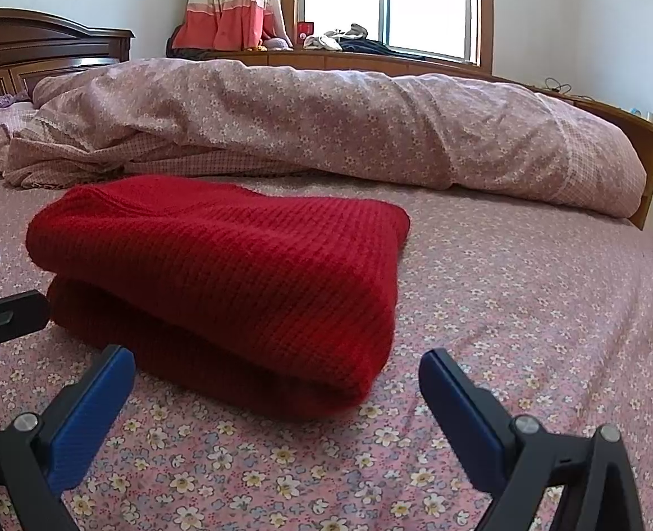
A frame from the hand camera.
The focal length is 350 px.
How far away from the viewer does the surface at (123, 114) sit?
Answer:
approximately 422 mm
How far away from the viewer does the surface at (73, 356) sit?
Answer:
approximately 174 mm
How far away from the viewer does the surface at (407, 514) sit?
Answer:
approximately 119 mm
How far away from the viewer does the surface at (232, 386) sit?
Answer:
approximately 161 mm
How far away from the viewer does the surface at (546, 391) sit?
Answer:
approximately 179 mm
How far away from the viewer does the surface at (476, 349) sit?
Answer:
approximately 218 mm
